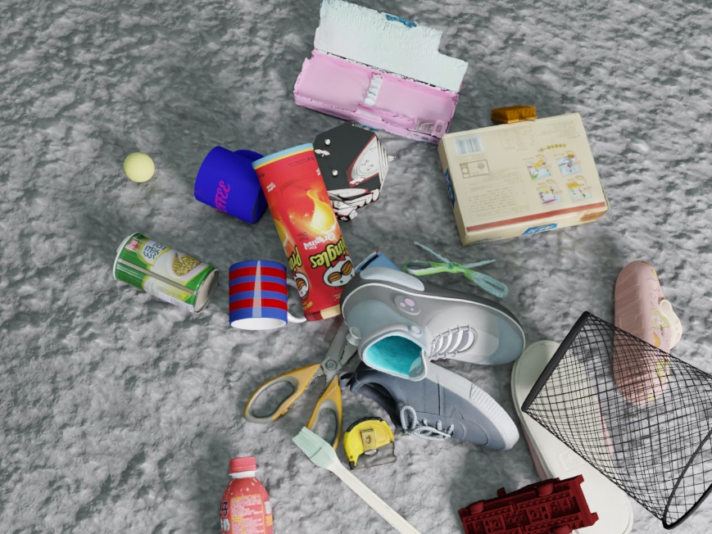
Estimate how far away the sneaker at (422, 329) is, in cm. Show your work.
Edges: (341, 296), (520, 355)
True size across the view ≈ 22.7 cm
Apparent size = sqrt((520 - 341)^2 + (355 - 296)^2) = 188 px
Focal length ≈ 750 px
Distance from the camera = focal length * true size / apparent size = 750 * 22.7 / 188 = 90.6 cm
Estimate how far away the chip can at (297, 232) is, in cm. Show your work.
Edges: (279, 151), (336, 316)
True size across the view ≈ 22.5 cm
Apparent size = sqrt((336 - 279)^2 + (316 - 151)^2) = 175 px
Distance from the camera = focal length * true size / apparent size = 750 * 22.5 / 175 = 96.4 cm
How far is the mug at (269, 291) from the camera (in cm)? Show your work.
Edges: (229, 318), (305, 318)
True size across the view ≈ 10.0 cm
Apparent size = 305 - 229 = 76 px
Distance from the camera = focal length * true size / apparent size = 750 * 10.0 / 76 = 98.7 cm
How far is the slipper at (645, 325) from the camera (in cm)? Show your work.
Edges: (645, 261), (643, 404)
True size across the view ≈ 19.3 cm
Apparent size = sqrt((645 - 643)^2 + (404 - 261)^2) = 143 px
Distance from the camera = focal length * true size / apparent size = 750 * 19.3 / 143 = 101.2 cm
